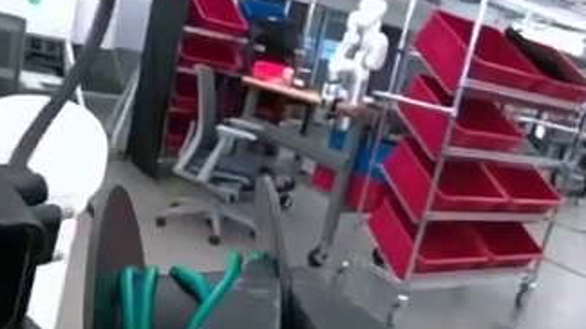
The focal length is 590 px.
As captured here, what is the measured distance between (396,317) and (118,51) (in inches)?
126.69

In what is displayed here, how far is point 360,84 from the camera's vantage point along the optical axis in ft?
11.139

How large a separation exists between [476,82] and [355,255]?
1195mm

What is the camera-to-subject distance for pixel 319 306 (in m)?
0.085

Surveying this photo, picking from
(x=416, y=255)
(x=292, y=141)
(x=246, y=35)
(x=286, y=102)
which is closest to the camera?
(x=416, y=255)

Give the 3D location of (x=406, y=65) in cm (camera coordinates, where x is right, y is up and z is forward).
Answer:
(61.7, 54.4, 335.9)

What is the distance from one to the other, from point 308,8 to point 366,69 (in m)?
1.944

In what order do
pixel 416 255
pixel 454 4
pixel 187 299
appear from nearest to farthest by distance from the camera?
pixel 187 299, pixel 416 255, pixel 454 4

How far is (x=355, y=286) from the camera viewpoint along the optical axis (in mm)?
3320

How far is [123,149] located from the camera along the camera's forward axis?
192.15 inches

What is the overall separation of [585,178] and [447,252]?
3.581m

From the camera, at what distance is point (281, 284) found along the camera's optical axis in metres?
0.095

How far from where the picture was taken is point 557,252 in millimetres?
4887

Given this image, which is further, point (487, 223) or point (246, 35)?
point (246, 35)

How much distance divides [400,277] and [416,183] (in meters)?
0.487

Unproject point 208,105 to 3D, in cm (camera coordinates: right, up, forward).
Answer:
(-52.2, 35.9, 357.2)

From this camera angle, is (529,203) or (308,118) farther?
(308,118)

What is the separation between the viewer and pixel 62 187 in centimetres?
170.7

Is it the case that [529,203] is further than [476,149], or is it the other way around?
[529,203]

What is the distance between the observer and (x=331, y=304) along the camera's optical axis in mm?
86

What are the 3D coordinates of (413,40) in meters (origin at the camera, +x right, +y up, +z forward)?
(0.635, 0.663, 3.256)

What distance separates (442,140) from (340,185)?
0.764 m

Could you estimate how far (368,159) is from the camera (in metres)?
3.465
